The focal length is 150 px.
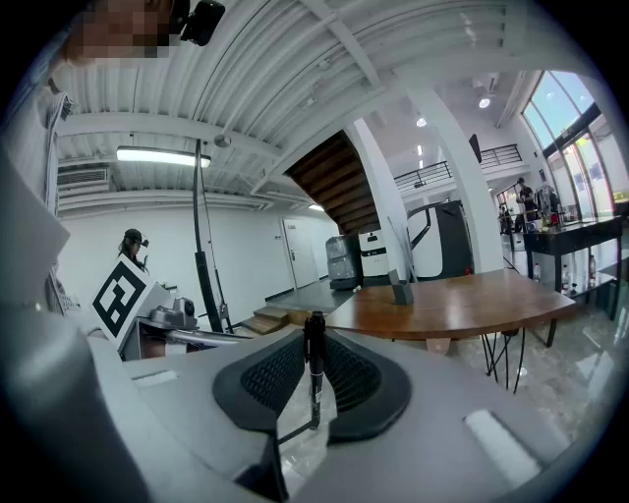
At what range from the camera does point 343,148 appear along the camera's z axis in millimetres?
2038

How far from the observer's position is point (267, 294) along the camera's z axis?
3.24 meters

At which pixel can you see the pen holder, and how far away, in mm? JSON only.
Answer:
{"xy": [401, 291], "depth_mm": 593}

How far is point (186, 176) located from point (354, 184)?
3.00m

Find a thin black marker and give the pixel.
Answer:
(314, 371)

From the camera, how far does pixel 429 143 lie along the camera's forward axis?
435.9 centimetres

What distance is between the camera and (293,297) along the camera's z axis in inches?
123.72

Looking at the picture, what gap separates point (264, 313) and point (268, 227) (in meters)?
2.04

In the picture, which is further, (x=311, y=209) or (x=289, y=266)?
(x=311, y=209)

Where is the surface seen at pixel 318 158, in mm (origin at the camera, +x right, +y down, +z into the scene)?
(69, -1575, 2188)

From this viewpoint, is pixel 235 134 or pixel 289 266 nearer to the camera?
pixel 235 134

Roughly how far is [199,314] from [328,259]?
264.3 centimetres

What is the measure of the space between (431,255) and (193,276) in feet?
11.80

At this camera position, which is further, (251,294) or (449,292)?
(251,294)

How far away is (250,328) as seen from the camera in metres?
2.35

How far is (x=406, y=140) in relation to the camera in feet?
15.27

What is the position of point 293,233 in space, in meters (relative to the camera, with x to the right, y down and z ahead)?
(-0.600, -0.598, 4.121)

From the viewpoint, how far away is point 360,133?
152.4cm

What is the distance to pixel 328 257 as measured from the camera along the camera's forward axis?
290.3 cm
